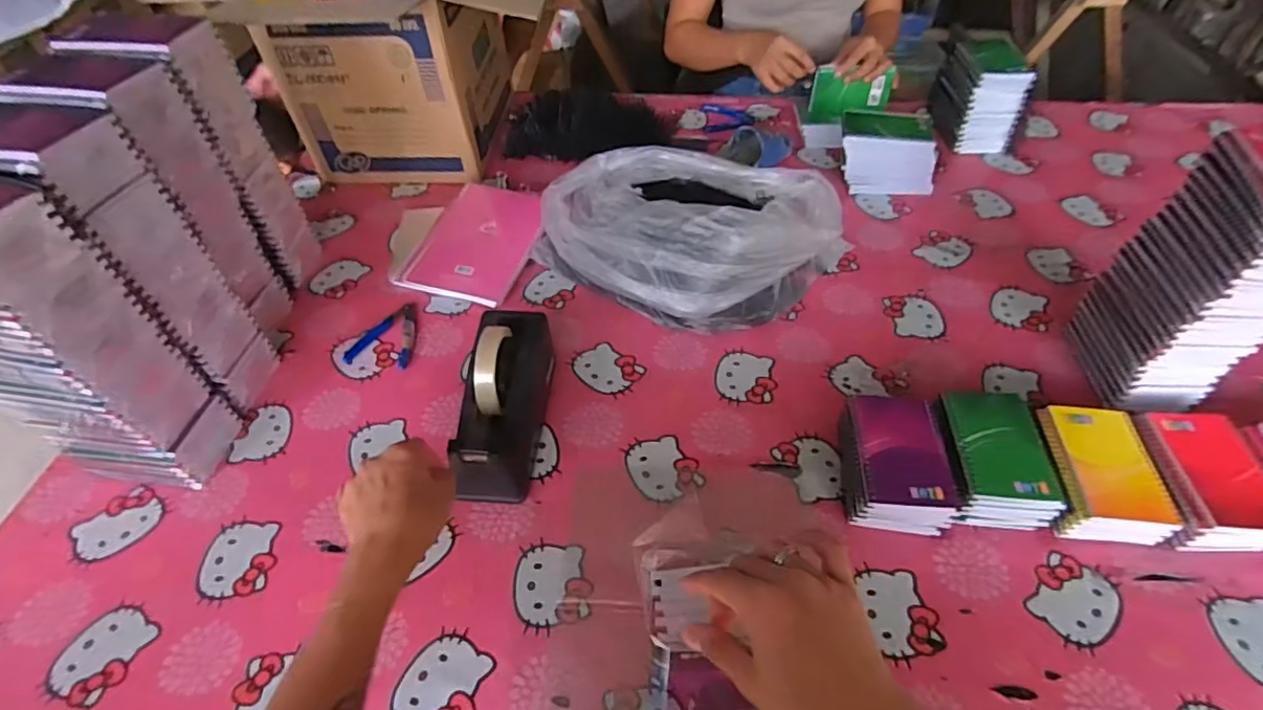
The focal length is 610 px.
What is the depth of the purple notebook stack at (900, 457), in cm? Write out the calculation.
Edge pixels: (902, 397), (902, 532)
Real size ≈ 14.1 cm
Size in the image = 532 − 397 = 135 px
Distance = focal length × real size ÷ size in the image = 610 × 14.1 ÷ 135 = 63.7 cm
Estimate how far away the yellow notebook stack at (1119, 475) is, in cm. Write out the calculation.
Edge pixels: (1054, 528), (1183, 528)
Real size ≈ 13.3 cm
Size in the image = 1183 − 1054 = 129 px
Distance = focal length × real size ÷ size in the image = 610 × 13.3 ÷ 129 = 62.9 cm
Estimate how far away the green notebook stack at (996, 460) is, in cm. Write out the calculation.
Edge pixels: (1003, 393), (1003, 526)
Real size ≈ 13.9 cm
Size in the image = 526 − 393 = 133 px
Distance = focal length × real size ÷ size in the image = 610 × 13.9 ÷ 133 = 63.8 cm
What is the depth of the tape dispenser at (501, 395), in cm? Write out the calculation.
Edge pixels: (525, 311), (480, 501)
Real size ≈ 21.4 cm
Size in the image = √((525 − 480)² + (501 − 311)²) = 195 px
Distance = focal length × real size ÷ size in the image = 610 × 21.4 ÷ 195 = 66.9 cm
